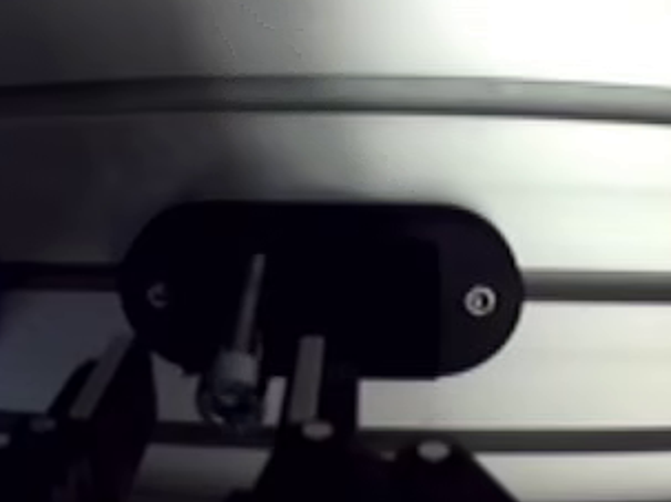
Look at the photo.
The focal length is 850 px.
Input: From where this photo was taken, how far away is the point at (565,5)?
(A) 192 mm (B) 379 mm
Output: A
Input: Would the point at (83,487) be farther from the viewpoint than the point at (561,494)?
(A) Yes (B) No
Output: B
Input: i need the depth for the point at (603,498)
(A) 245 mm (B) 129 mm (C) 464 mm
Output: A
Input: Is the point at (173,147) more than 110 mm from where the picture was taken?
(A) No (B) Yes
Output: B
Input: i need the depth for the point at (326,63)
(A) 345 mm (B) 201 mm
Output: B
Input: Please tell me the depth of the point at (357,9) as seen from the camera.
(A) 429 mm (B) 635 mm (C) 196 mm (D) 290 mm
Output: C
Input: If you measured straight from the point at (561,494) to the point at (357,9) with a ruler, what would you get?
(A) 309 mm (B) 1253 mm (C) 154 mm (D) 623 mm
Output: C
